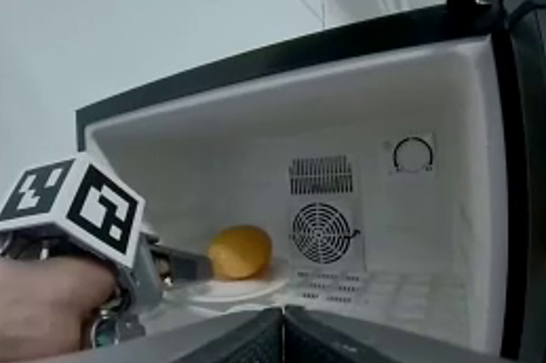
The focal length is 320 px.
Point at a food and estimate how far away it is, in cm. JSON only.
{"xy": [239, 252], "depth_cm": 33.7}
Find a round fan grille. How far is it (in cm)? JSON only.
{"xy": [319, 231], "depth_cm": 38.8}
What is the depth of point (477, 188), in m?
0.151
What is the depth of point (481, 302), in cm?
14.5
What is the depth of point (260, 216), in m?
0.434
